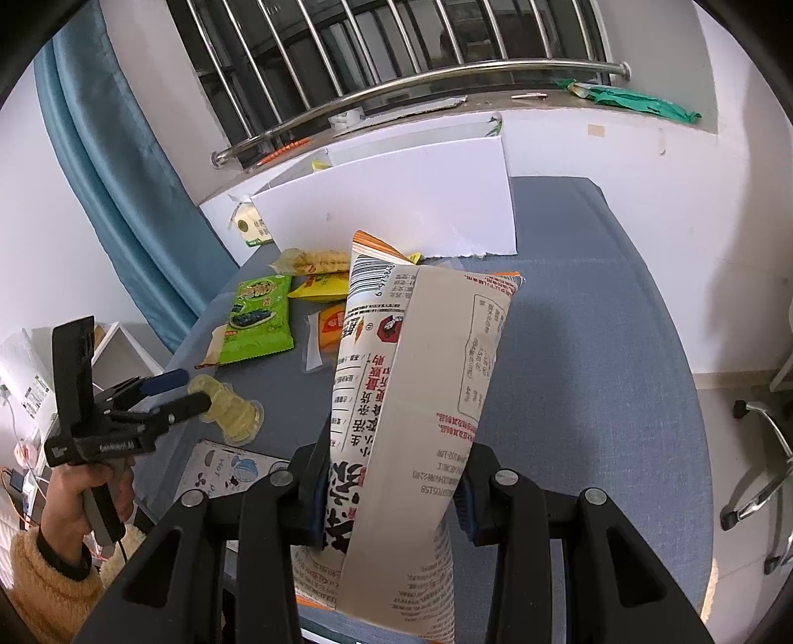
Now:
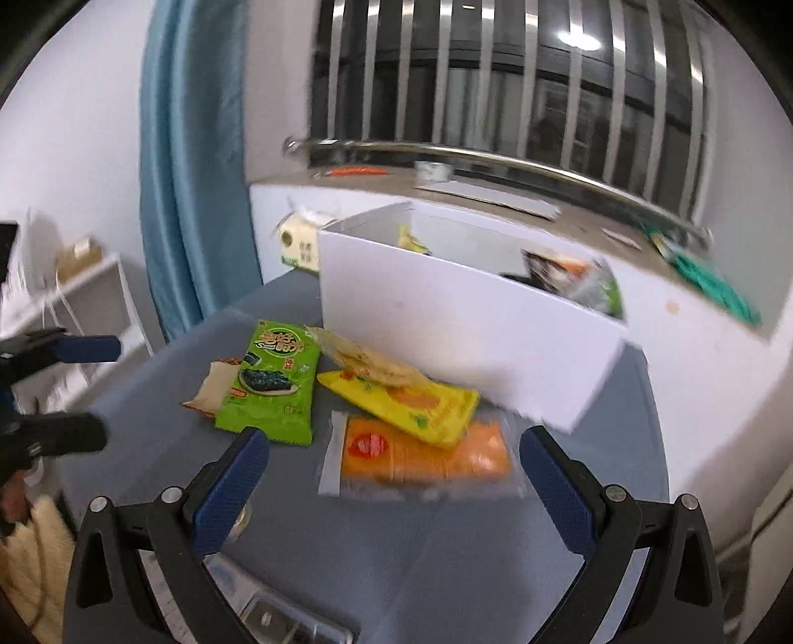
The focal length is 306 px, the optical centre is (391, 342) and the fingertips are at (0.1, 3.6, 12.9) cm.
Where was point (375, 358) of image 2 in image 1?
[312, 253]
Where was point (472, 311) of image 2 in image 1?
[378, 191]
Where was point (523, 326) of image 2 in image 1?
[420, 181]
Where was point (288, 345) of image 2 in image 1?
[264, 289]
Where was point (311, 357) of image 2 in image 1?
[283, 289]
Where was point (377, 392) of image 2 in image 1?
[331, 281]
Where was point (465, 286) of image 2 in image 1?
[367, 174]
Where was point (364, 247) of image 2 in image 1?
[282, 190]
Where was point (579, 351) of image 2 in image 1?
[475, 176]
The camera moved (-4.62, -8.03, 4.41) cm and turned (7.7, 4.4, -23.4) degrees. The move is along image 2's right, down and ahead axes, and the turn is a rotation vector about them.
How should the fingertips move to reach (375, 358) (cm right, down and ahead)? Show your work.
In image 1: (312, 253)
Lens distortion: small
Without the rotation = (312, 253) rotated by (-7.7, -4.4, 23.4) degrees = (324, 266)
Parallax in y = 266 − 358 = -92 px
Pixels from centre = 266 − 342 = -76 px
Depth = (focal length × move down − pixels from centre × move ahead) / parallax = (306 × (-8.03) − (-76) × 4.41) / (-92) = (-2457.18 − (-335.16)) / (-92) = -2122.02 / (-92) = 23.1 cm
Right of the camera = (x − centre x) × depth / focal length = (375 − 391) × 23.1 / 306 = -1.2 cm
Down from the camera = (y − centre y) × depth / focal length = (358 − 342) × 23.1 / 306 = 1.2 cm
Offset = (right, down, depth) − fingertips = (-1.2, 1.2, 23.1) − (0.1, 3.6, 12.9) = (-1.3, -2.4, 10.2) cm
Between the fingers? no
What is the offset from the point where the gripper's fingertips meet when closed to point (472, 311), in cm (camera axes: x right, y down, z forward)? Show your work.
In image 1: (378, 191)
Lens distortion: too large to triangulate
Estimated depth ≈ 23.2 cm
Right of the camera ≈ 6.4 cm
Down from the camera ≈ -2.4 cm
Offset = (right, down, depth) − fingertips = (6.4, -2.4, 23.2) − (0.1, 3.6, 12.9) = (6.3, -6.0, 10.3) cm
Between the fingers? no
